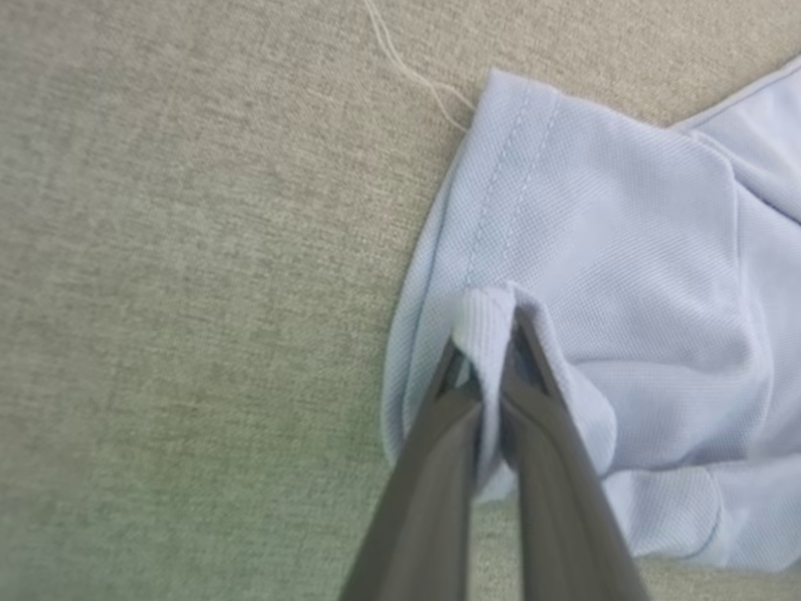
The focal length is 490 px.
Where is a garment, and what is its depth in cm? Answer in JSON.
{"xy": [746, 253], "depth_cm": 17.2}
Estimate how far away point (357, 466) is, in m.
0.115
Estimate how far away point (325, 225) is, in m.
0.113
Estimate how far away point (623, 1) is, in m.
0.157
